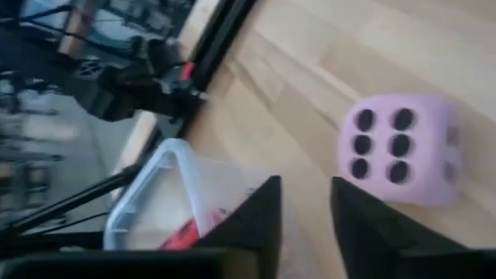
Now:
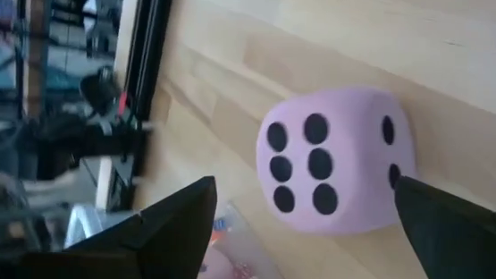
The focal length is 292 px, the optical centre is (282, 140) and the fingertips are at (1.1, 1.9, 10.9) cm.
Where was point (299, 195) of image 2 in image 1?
[375, 167]
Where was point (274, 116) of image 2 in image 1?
[366, 104]
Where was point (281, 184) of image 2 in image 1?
[359, 157]
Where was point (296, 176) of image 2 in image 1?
[376, 152]
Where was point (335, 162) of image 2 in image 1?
[417, 146]
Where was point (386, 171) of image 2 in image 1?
[442, 166]
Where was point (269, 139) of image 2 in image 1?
[356, 120]
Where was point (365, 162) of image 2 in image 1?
[438, 151]
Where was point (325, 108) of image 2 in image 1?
[416, 105]
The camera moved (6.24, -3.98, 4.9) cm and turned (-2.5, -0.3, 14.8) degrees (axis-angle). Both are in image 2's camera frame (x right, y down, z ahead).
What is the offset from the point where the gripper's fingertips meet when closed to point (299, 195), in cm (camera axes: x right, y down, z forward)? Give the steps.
Match in image 1: (375, 167)
Lens distortion: small
Corrected for the turn = (375, 167) rotated by (2.5, 0.3, -14.8) degrees = (379, 130)
Parallax in x = 379 - 299 = 80 px
Pixels from centre = 379 - 282 = 97 px
Depth = (focal length * move right - pixels from centre * move ahead) / parallax = (292 * 6.24 - 97 * 4.9) / 80 = (1822.08 - 475.3) / 80 = 1346.78 / 80 = 16.8 cm
Right of the camera = (x - centre x) * depth / focal length = (299 - 282) * 16.8 / 292 = 1.0 cm
Down from the camera = (y - centre y) * depth / focal length = (195 - 140) * 16.8 / 292 = 3.2 cm
Offset = (right, down, depth) - fingertips = (1.0, 3.2, 16.8) - (1.1, 1.9, 10.9) = (-0.1, 1.3, 5.9) cm
Between the fingers? no
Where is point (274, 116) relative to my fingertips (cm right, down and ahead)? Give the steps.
Match in image 1: (366, 104)
Lens distortion: small
Corrected for the turn = (366, 104) rotated by (2.5, 0.3, -14.8) degrees = (355, 70)
Parallax in x = 355 - 274 = 81 px
Pixels from centre = 355 - 282 = 73 px
Depth = (focal length * move right - pixels from centre * move ahead) / parallax = (292 * 6.24 - 73 * 4.9) / 81 = (1822.08 - 357.7) / 81 = 1464.38 / 81 = 18.1 cm
Right of the camera = (x - centre x) * depth / focal length = (274 - 282) * 18.1 / 292 = -0.5 cm
Down from the camera = (y - centre y) * depth / focal length = (116 - 140) * 18.1 / 292 = -1.5 cm
Offset = (right, down, depth) - fingertips = (-0.5, -1.5, 18.1) - (1.1, 1.9, 10.9) = (-1.6, -3.4, 7.2) cm
Between the fingers? no
